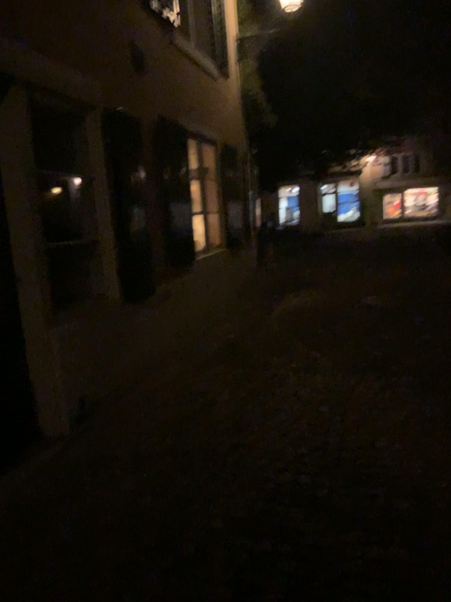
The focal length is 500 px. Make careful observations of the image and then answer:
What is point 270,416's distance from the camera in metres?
3.58

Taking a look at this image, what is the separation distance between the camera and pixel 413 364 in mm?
4160

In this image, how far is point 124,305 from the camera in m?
4.11

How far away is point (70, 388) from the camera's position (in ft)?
11.1

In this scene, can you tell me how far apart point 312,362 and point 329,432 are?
1192 mm

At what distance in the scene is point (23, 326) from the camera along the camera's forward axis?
3205 mm

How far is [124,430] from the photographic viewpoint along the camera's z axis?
135 inches

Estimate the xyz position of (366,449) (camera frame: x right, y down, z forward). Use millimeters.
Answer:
(851, 927, 3025)

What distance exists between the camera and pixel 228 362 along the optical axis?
457 centimetres

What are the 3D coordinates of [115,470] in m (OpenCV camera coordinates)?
(-0.64, 1.03, 2.95)

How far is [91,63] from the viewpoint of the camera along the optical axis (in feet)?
12.2

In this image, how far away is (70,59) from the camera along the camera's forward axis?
11.4 ft

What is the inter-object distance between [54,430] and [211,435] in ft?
3.36

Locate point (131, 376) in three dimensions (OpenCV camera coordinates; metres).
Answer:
(-0.77, 0.68, 4.18)

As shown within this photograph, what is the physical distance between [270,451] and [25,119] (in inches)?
98.4
